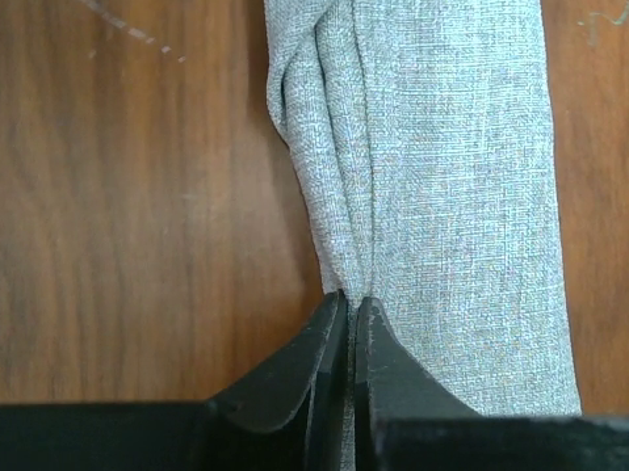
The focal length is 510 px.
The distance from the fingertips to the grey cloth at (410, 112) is 6.1 cm.
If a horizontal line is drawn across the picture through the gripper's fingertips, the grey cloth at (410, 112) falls above it.
